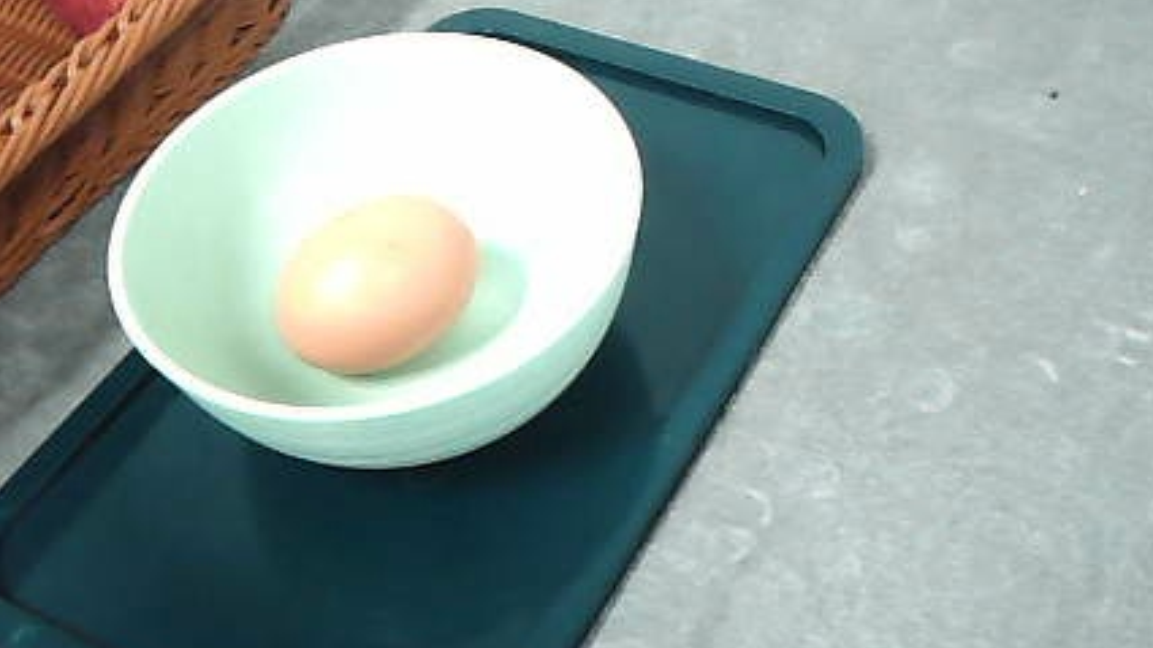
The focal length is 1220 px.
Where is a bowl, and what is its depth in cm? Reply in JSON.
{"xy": [484, 131], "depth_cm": 34.5}
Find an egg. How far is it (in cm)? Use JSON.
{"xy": [375, 286], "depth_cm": 32.6}
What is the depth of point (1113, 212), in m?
0.362
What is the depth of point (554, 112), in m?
0.330
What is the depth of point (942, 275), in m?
0.355
